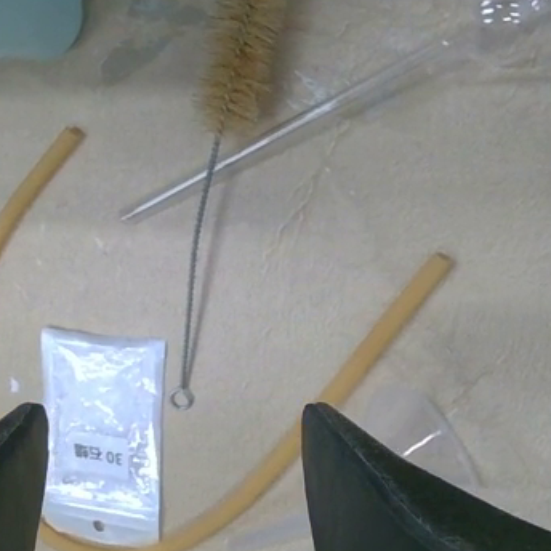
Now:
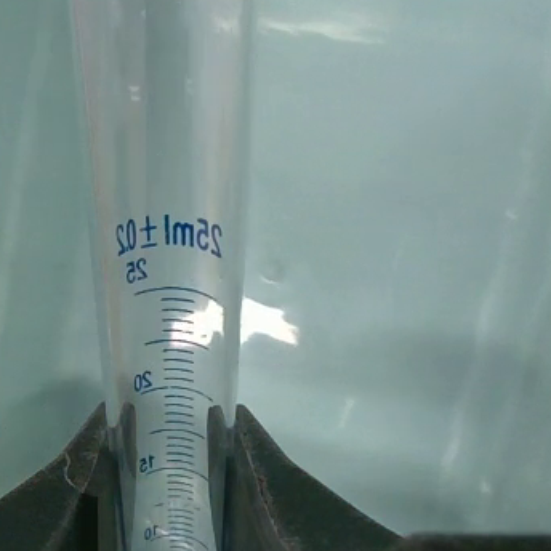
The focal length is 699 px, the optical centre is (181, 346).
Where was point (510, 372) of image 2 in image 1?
out of view
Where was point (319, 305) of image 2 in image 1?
out of view
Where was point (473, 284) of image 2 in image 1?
out of view
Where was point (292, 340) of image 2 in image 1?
out of view
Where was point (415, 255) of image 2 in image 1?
out of view
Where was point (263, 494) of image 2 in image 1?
on the gripper
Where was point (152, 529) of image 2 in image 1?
out of view
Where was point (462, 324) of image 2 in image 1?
out of view
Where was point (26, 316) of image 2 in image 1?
out of view
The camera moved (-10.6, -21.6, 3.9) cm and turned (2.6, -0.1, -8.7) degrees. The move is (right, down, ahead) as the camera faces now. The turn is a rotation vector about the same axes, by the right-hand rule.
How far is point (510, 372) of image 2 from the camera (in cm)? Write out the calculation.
In image 1: out of view, so can't triangulate
Depth: about 22.7 cm
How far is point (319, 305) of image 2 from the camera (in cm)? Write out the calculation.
In image 1: out of view, so can't triangulate
Depth: about 25.1 cm
